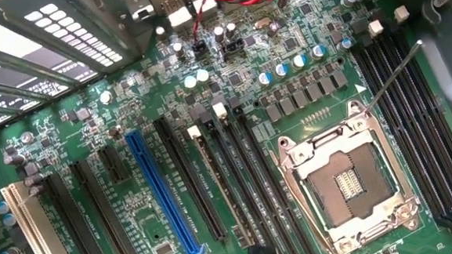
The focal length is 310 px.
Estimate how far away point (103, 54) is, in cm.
17.8
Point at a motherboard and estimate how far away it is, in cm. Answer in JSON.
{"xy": [233, 141], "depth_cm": 20.8}
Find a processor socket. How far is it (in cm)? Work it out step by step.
Pixel: (345, 179)
Endpoints: (322, 132), (376, 237)
Size in pixels = √((376 − 322)² + (237 − 132)²) = 118 px
Physical size ≈ 8.3 cm
Distance from the camera = focal length × physical size ÷ size in pixels = 310 × 8.3 ÷ 118 = 21.8 cm
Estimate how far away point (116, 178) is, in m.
0.20
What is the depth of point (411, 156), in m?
0.22
